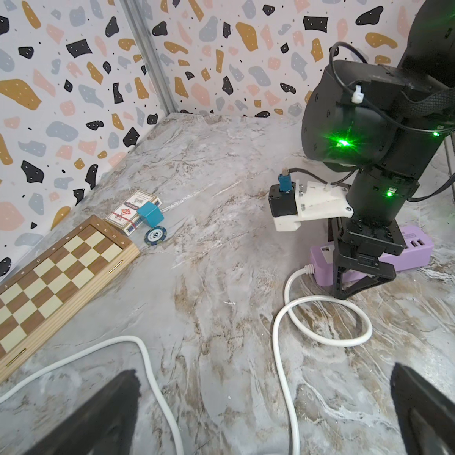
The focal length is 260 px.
How far to go forward till I'm level with the small blue block @ <150, 214>?
A) 36.1cm
B) 17.7cm
A

In which lateral direction, left or right, does the small blue block @ <150, 214> sit relative to the gripper?
A) left
B) right
A

